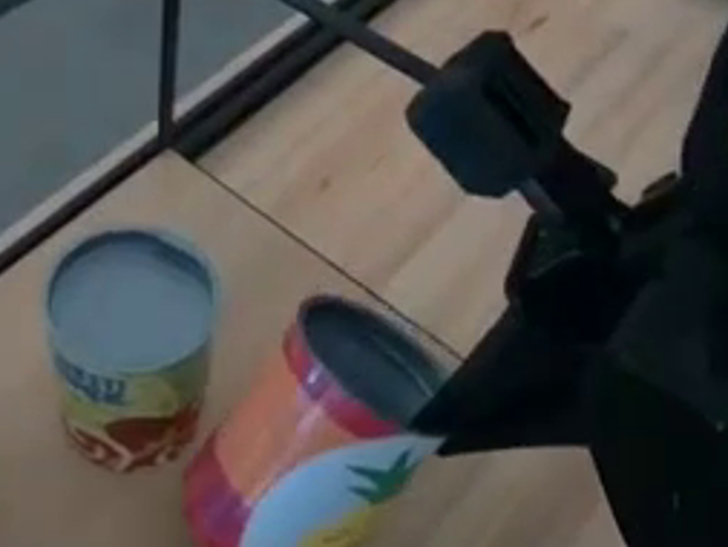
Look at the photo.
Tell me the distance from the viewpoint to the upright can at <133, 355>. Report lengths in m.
About 0.323 m from the camera.
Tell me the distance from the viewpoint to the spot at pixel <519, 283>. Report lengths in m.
About 0.263 m from the camera.
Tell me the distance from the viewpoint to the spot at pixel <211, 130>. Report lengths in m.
About 0.535 m from the camera.
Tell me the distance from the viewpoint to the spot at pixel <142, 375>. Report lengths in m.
About 0.316 m from the camera.
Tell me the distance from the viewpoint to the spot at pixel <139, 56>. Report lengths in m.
About 1.790 m from the camera.
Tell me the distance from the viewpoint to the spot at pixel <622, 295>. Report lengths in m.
About 0.256 m from the camera.
